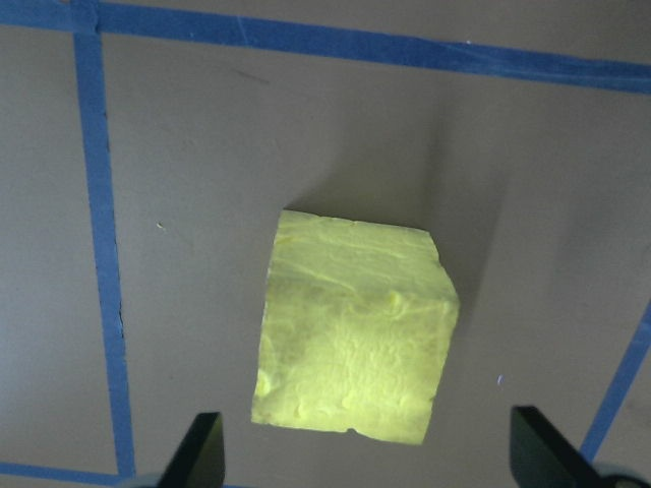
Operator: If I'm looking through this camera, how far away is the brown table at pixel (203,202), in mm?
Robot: 193
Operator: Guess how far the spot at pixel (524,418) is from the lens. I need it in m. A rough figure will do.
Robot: 0.14
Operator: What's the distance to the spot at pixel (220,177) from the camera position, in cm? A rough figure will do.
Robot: 19
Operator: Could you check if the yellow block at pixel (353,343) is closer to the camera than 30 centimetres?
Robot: yes
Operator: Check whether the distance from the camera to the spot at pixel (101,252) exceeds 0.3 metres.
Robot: no
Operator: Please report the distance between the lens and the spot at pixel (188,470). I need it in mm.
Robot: 112
